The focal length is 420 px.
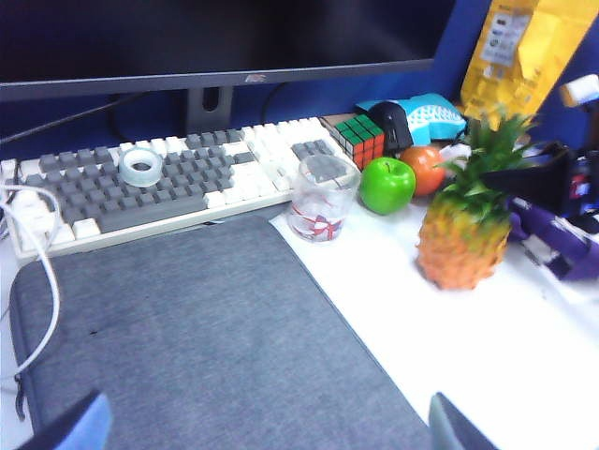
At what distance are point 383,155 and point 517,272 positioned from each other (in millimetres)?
256

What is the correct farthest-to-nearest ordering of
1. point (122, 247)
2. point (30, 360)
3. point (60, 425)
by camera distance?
point (122, 247)
point (30, 360)
point (60, 425)

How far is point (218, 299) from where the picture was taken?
1.383 ft

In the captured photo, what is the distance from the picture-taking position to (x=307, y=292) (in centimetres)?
45.5

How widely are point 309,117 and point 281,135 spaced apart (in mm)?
117

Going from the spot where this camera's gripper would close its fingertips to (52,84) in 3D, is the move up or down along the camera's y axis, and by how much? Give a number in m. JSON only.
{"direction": "up", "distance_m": 0.156}

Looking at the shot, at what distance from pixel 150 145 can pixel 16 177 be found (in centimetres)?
14.9

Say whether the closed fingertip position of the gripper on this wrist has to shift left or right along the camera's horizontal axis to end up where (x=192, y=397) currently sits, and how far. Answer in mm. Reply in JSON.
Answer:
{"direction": "left", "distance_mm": 84}

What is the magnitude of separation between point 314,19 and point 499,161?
0.837 ft

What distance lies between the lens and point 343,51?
0.521 m

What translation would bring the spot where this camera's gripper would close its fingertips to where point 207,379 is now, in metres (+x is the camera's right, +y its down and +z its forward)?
(-0.075, 0.091, 0.265)

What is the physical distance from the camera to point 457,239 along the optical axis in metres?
0.497

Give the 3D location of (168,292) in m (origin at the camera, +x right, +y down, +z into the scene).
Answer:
(-0.136, 0.065, 0.415)

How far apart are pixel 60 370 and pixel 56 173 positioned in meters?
0.231

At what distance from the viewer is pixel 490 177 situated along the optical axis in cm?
46.1

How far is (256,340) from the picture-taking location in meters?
0.397

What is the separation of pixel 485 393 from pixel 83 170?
0.496 m

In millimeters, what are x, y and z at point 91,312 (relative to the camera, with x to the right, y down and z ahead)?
(-193, 77, 381)

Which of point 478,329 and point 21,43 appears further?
point 478,329

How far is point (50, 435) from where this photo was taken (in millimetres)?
78

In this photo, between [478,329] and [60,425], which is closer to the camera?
[60,425]

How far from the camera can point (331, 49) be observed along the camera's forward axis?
509 mm

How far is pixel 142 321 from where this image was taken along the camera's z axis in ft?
1.268

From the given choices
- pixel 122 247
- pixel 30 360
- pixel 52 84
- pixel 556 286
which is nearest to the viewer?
pixel 30 360

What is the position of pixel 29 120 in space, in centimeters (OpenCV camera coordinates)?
(-32.6, -12.4, 50.1)

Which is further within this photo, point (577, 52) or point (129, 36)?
point (577, 52)

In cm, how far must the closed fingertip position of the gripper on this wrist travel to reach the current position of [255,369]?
29.6
